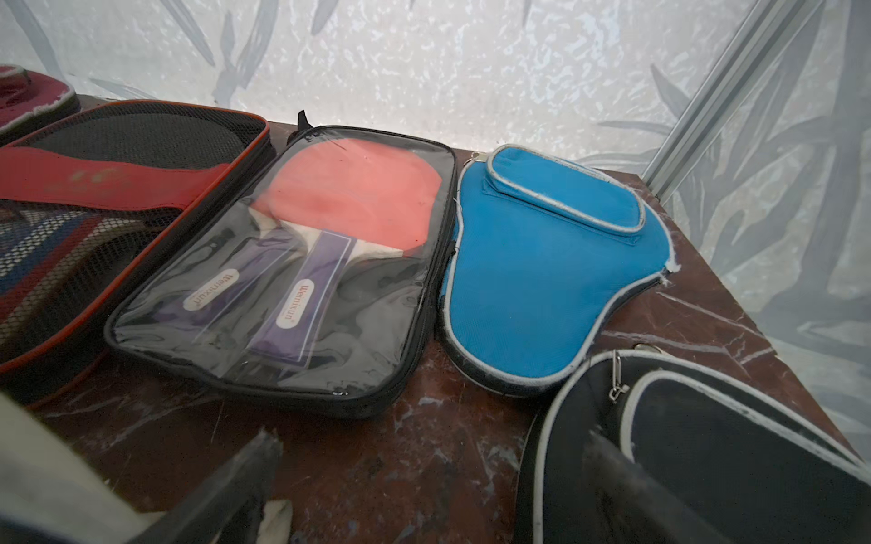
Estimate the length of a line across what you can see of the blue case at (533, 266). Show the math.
Real size ≈ 15.8 cm
Edge pixels: (457, 190), (597, 330)
Size in the image = √((597 − 457)² + (330 − 190)²) = 198 px
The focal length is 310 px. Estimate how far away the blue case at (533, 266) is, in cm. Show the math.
Depth = focal length × real size ÷ size in the image = 310 × 15.8 ÷ 198 = 24.7 cm
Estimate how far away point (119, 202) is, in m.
0.211
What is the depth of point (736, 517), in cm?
12.3
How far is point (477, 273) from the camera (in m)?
0.215
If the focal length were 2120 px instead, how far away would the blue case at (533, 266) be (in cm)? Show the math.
Depth = focal length × real size ÷ size in the image = 2120 × 15.8 ÷ 198 = 169.2 cm
